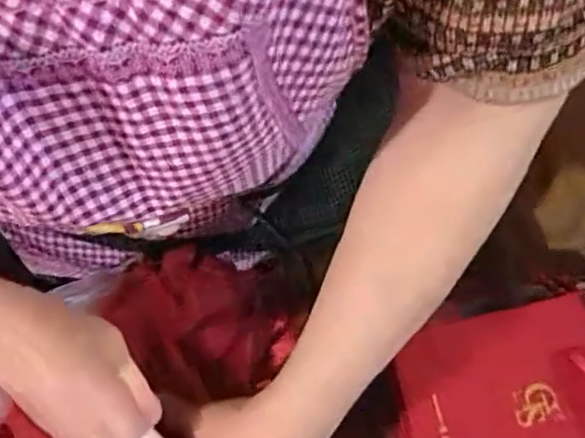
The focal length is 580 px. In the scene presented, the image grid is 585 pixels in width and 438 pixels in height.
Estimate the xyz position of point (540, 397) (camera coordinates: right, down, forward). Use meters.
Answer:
(0.173, 0.127, 0.399)

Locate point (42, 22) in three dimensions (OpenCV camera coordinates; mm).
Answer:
(-78, -60, 191)

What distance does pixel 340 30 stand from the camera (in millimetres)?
236

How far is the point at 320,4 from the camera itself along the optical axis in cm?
21.6

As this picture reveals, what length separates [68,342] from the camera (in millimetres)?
330

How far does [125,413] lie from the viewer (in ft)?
1.076

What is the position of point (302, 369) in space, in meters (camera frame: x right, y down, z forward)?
(0.006, 0.090, 0.334)

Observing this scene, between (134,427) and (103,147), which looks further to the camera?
(134,427)

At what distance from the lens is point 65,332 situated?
0.333m

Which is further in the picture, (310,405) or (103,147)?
(310,405)

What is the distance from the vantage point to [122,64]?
0.201 metres

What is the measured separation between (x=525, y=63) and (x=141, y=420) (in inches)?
10.65

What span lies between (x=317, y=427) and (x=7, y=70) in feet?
0.779

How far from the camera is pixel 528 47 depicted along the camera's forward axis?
0.235 meters

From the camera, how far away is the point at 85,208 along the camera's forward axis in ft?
0.812

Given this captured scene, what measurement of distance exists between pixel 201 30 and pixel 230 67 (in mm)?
16

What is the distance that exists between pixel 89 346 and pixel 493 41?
0.262 m

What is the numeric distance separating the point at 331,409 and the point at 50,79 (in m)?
0.221

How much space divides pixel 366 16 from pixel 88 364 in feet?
0.777

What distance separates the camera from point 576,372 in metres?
0.395
